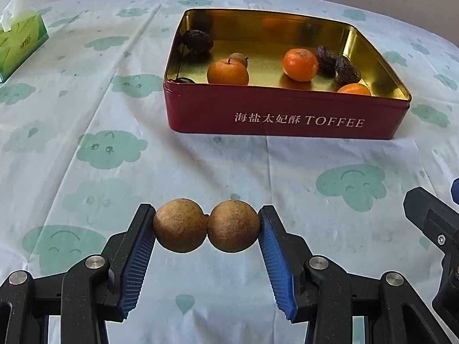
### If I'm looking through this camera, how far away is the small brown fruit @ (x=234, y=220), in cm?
10.3 cm.

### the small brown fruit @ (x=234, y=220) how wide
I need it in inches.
0.9 in.

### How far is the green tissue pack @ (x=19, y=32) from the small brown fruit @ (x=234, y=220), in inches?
17.0 in.

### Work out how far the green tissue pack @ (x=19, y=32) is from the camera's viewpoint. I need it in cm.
32.4 cm.

